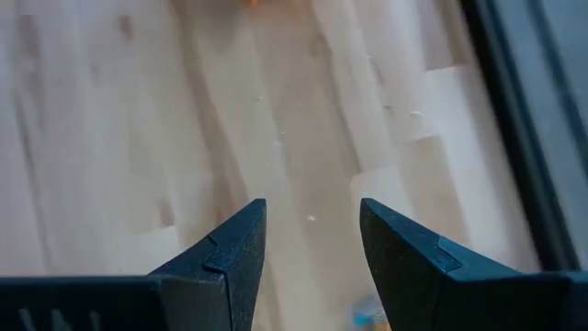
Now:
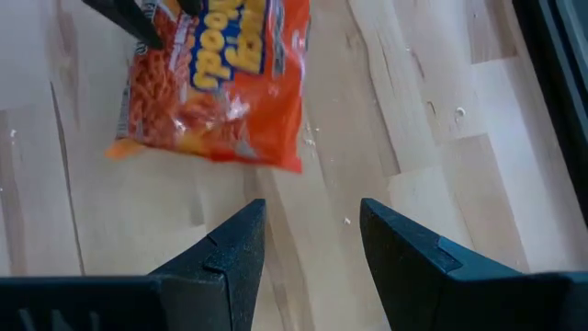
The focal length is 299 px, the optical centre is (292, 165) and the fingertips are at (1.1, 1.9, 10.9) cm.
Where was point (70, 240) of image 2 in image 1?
[34, 239]
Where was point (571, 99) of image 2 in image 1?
[511, 106]
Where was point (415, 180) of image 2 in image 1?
[375, 180]
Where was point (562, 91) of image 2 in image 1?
[504, 98]
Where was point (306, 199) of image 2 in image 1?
[273, 198]
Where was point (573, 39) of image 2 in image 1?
[514, 52]
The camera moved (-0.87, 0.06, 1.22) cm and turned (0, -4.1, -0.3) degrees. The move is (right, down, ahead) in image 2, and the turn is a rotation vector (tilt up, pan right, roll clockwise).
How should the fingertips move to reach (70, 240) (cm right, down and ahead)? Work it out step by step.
Same point in image 1: (34, 239)
Lens distortion: small
Without the rotation = (34, 239) rotated by (0, 4.1, 0.3) degrees = (69, 234)
Parallax in y = 234 - 240 = -6 px, too small to triangulate
Estimated depth: about 20.1 cm
Right of the camera: about -15.2 cm
Down from the camera: about 5.1 cm
From the fingertips = (right, down, depth) - fingertips = (-15.2, 5.1, 20.1) - (1.1, 1.9, 10.9) = (-16.3, 3.2, 9.2) cm
Between the fingers? no
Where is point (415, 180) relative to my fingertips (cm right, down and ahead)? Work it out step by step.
Same point in image 1: (375, 180)
Lens distortion: small
Without the rotation = (375, 180) rotated by (0, 4.1, 0.3) degrees = (398, 181)
Parallax in x = 398 - 415 = -17 px
Pixels from centre = 398 - 292 = 106 px
Depth = (focal length * move right - pixels from centre * move ahead) / parallax = (299 * (-0.87) - 106 * 1.22) / (-17) = (-260.13 - 129.32) / (-17) = -389.45 / (-17) = 22.9 cm
Right of the camera = (x - centre x) * depth / focal length = (415 - 292) * 22.9 / 299 = 9.4 cm
Down from the camera = (y - centre y) * depth / focal length = (180 - 165) * 22.9 / 299 = 1.1 cm
From the fingertips = (right, down, depth) - fingertips = (9.4, 1.1, 22.9) - (1.1, 1.9, 10.9) = (8.3, -0.8, 12.0) cm
Between the fingers? no
